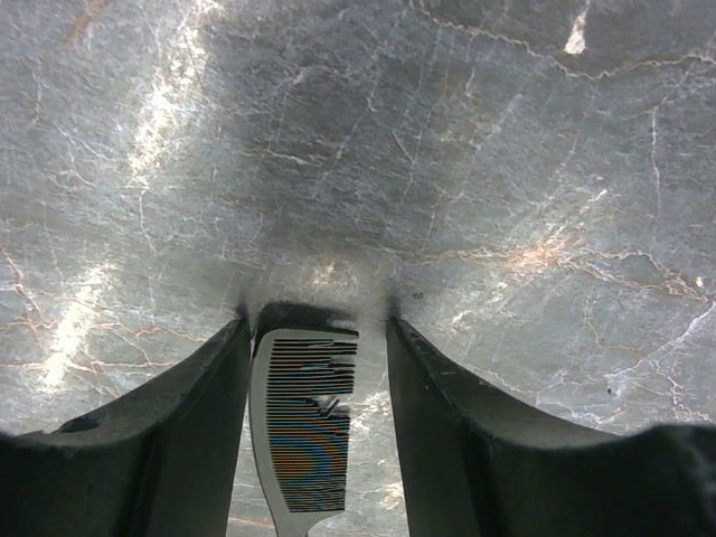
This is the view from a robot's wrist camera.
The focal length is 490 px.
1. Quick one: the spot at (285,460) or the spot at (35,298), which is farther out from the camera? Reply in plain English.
The spot at (285,460), it's more distant.
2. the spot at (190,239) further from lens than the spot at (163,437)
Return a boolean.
true
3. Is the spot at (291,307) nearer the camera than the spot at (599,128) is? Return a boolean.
false
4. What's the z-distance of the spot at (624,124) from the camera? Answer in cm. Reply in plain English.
About 11.8 centimeters from the camera.
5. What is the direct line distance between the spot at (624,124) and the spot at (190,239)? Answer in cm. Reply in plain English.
I get 11.1 centimeters.
